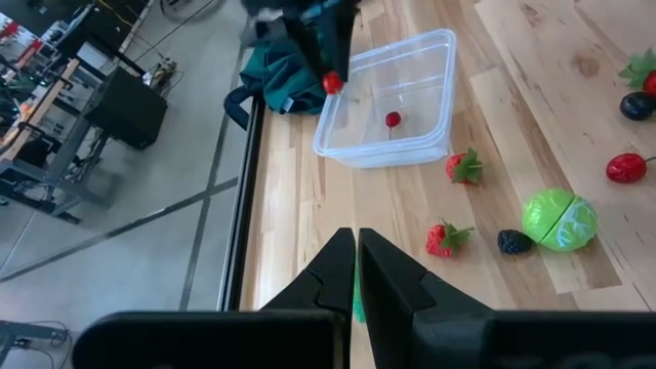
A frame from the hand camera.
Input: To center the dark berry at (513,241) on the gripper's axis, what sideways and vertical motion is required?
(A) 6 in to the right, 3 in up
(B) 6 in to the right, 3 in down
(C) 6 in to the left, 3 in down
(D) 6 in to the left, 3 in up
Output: (B) 6 in to the right, 3 in down
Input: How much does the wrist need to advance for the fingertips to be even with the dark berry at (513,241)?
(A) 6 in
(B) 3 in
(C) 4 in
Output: (A) 6 in
